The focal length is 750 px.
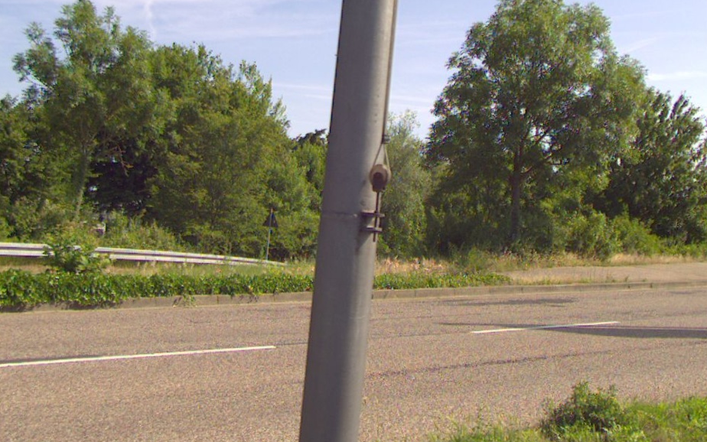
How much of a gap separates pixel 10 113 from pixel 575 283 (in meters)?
19.5

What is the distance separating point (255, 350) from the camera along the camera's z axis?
737 cm

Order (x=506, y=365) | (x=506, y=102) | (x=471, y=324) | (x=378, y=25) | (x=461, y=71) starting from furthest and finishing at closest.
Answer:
1. (x=461, y=71)
2. (x=506, y=102)
3. (x=471, y=324)
4. (x=506, y=365)
5. (x=378, y=25)

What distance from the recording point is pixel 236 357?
6.92 metres

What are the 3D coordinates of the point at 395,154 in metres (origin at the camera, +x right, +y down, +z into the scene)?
(2.84, -4.43, 53.37)

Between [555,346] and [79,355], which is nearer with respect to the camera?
[79,355]

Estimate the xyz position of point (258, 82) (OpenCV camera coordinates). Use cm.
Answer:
(-747, -1030, 5787)

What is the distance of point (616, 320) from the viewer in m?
11.3

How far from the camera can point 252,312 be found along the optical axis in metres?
10.4

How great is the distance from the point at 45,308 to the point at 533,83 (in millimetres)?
14797

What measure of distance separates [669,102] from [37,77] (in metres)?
22.4

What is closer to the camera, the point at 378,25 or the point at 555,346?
the point at 378,25

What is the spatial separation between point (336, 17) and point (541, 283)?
14503 mm

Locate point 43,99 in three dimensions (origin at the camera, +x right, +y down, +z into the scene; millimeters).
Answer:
(-9230, -3486, 21619)

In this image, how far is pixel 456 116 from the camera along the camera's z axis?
2373 centimetres

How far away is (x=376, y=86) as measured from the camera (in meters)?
2.48

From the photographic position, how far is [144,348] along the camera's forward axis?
723 cm

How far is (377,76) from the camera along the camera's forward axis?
8.24 ft

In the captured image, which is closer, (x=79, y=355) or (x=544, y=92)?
(x=79, y=355)

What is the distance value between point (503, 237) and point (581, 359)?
13682 millimetres

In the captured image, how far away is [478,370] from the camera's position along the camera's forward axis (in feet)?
22.6

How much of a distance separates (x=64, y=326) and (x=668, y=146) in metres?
26.6

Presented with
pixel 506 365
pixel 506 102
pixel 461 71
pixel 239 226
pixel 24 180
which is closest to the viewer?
pixel 506 365
